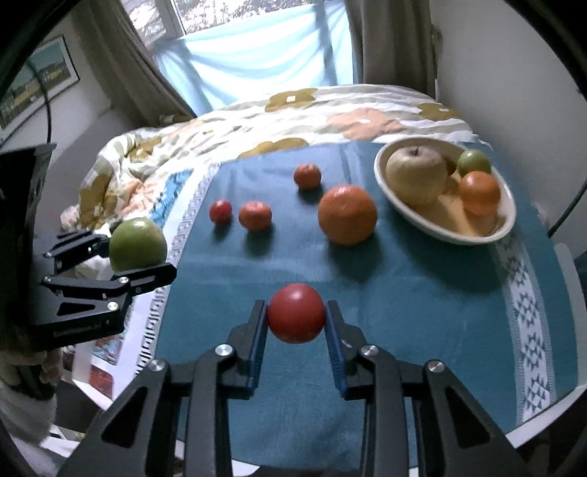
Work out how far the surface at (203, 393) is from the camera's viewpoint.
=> ~5.3 cm
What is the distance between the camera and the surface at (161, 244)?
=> ~15.2 cm
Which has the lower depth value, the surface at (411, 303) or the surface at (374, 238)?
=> the surface at (411, 303)
